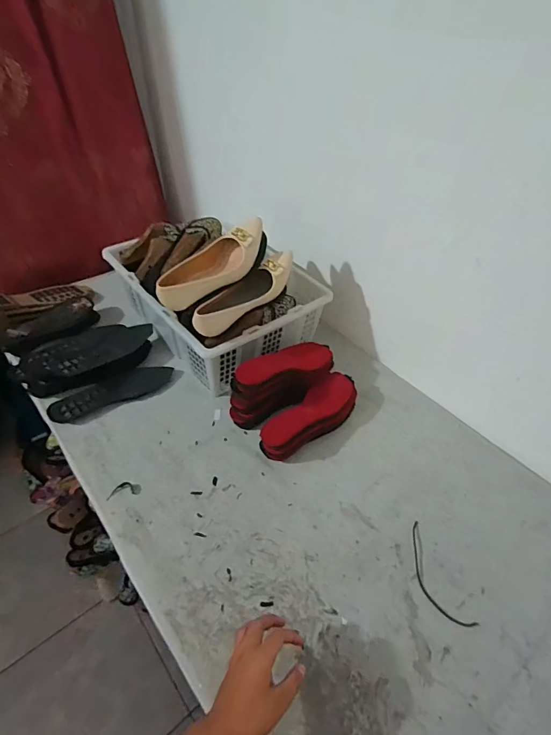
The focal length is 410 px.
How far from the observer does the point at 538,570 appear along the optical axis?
664mm

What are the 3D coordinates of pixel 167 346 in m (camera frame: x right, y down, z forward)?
(-0.268, -0.052, 1.012)

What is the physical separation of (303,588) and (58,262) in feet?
3.834

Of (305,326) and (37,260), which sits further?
(37,260)

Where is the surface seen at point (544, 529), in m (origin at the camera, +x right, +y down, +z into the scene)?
(0.472, 0.284, 0.712)

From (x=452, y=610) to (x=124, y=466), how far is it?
1.925 ft

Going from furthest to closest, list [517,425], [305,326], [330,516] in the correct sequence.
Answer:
[305,326], [517,425], [330,516]

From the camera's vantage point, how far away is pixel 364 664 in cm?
55.6

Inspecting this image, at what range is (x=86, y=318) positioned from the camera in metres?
1.012

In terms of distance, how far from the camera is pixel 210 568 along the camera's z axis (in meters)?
0.634

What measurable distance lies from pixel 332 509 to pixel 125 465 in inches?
15.05

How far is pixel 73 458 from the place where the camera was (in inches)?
29.31

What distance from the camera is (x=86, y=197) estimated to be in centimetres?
123.9

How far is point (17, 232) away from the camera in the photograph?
116.8cm

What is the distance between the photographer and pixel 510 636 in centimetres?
59.5

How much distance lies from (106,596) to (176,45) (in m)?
1.595

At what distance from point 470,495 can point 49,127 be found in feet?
4.523

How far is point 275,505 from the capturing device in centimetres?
72.0

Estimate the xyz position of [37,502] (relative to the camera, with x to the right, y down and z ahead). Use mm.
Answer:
(-848, 479, 1447)

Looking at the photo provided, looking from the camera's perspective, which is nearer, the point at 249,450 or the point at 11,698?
the point at 249,450

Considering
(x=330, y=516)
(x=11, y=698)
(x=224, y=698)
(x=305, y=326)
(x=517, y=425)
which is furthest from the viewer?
(x=11, y=698)

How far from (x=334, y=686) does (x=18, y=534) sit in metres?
1.318

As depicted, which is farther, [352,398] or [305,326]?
[305,326]
